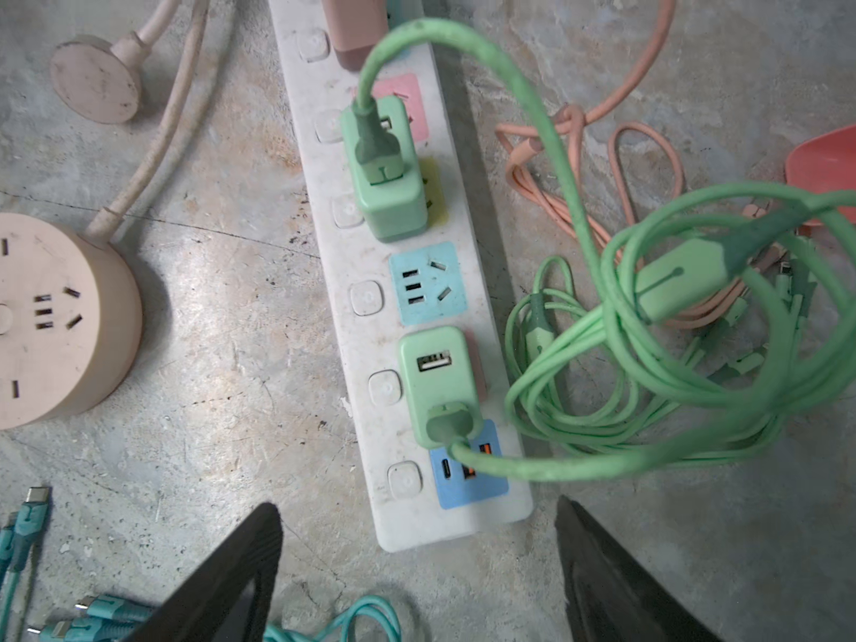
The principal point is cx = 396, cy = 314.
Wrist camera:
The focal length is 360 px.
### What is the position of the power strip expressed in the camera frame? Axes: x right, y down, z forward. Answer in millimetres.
(-4, -14, 179)

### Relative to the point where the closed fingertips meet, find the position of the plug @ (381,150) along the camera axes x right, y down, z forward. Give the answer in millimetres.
(-10, -98, 17)

